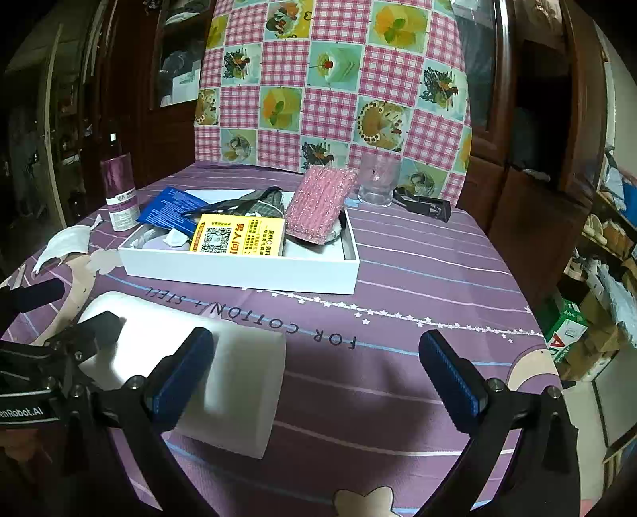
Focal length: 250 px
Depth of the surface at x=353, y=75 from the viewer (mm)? About 405 mm
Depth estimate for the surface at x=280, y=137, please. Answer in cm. About 56.4 cm
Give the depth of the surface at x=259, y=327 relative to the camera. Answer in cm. About 19.8 cm
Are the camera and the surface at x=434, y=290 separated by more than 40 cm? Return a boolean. False
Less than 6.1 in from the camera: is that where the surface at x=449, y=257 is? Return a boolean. False
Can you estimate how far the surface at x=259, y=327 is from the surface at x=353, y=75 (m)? About 0.513 m
